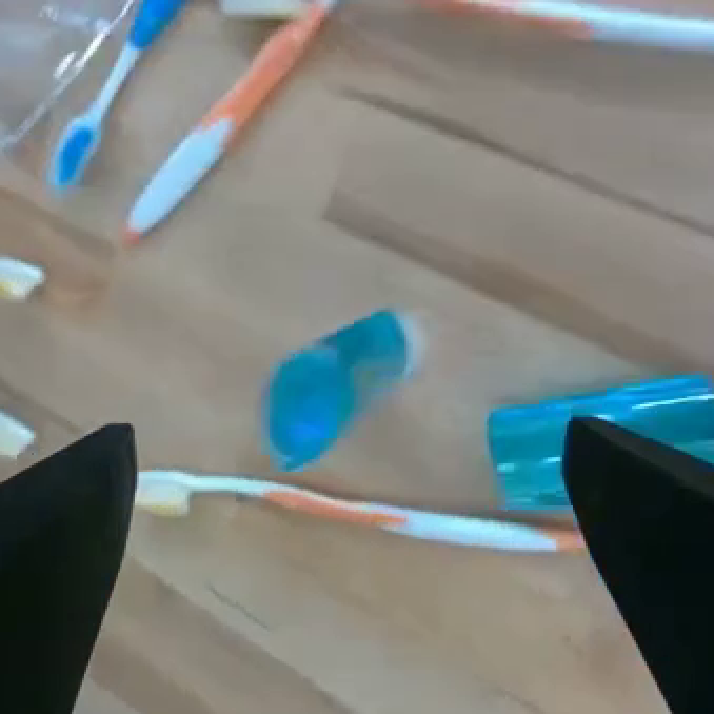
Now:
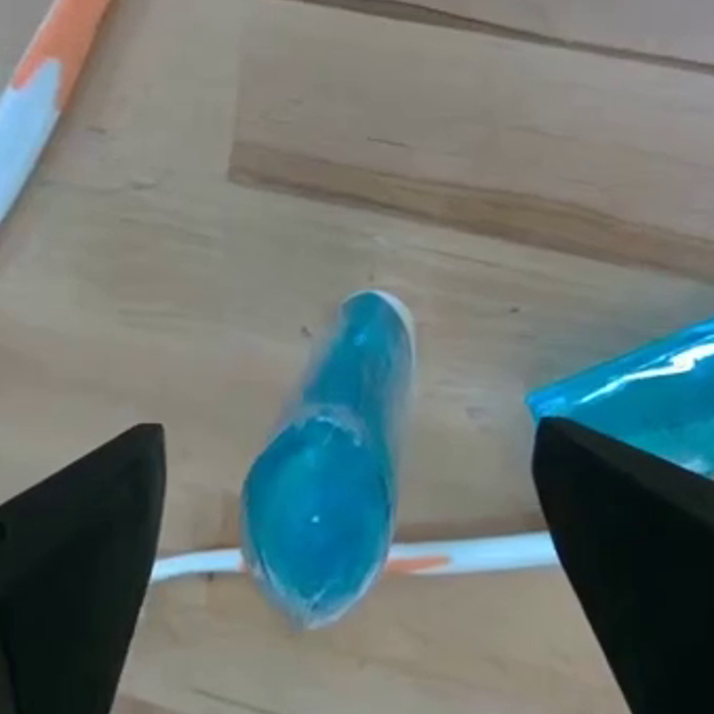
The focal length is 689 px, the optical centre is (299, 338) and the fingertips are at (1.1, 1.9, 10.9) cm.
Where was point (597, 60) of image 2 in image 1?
[581, 192]
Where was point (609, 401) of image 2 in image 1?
[541, 433]
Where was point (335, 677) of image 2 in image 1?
[311, 601]
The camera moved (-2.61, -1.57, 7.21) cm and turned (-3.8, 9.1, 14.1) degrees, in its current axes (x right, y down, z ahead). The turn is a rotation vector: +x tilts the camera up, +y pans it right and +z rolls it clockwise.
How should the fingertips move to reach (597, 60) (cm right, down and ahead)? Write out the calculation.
Match in image 1: (581, 192)
Lens distortion: small
Corrected for the turn = (581, 192) rotated by (3.8, -9.1, -14.1) degrees = (418, 102)
Shift in x = 418 − 597 = -179 px
Pixels from centre = 418 − 299 = 119 px
Depth = (focal length × move right − pixels from centre × move ahead) / shift = (689 × (-2.61) − 119 × 7.21) / (-179) = (-1798.29 − 857.99) / (-179) = -2656.28 / (-179) = 14.8 cm
Right of the camera = (x − centre x) × depth / focal length = (597 − 299) × 14.8 / 689 = 6.4 cm
Down from the camera = (y − centre y) × depth / focal length = (60 − 338) × 14.8 / 689 = -6.0 cm
Offset = (right, down, depth) − fingertips = (6.4, -6.0, 14.8) − (1.1, 1.9, 10.9) = (5.3, -7.9, 3.9) cm
Between the fingers? no
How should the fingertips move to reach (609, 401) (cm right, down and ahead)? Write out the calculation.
Match in image 1: (541, 433)
Lens distortion: small
Corrected for the turn = (541, 433) rotated by (3.8, -9.1, -14.1) degrees = (433, 338)
Shift in x = 433 − 609 = -176 px
Pixels from centre = 433 − 299 = 134 px
Depth = (focal length × move right − pixels from centre × move ahead) / shift = (689 × (-2.61) − 134 × 7.21) / (-176) = (-1798.29 − 966.14) / (-176) = -2764.43 / (-176) = 15.7 cm
Right of the camera = (x − centre x) × depth / focal length = (609 − 299) × 15.7 / 689 = 7.1 cm
Down from the camera = (y − centre y) × depth / focal length = (401 − 338) × 15.7 / 689 = 1.4 cm
Offset = (right, down, depth) − fingertips = (7.1, 1.4, 15.7) − (1.1, 1.9, 10.9) = (6.0, -0.5, 4.8) cm
Between the fingers? no
